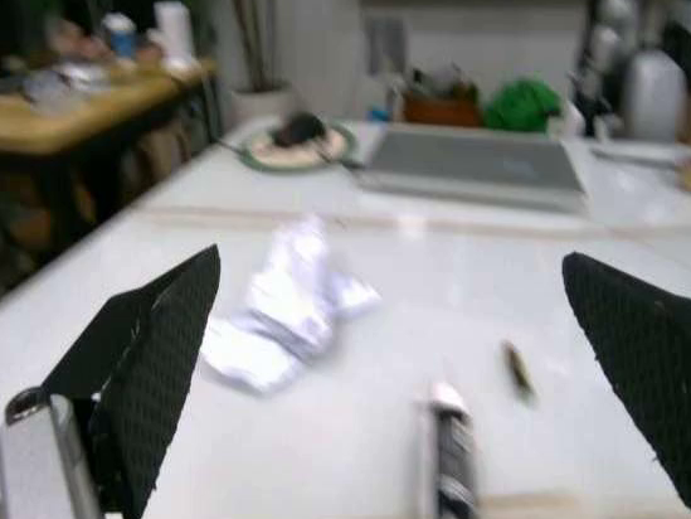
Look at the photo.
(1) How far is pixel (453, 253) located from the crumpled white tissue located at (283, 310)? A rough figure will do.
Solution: 9 inches.
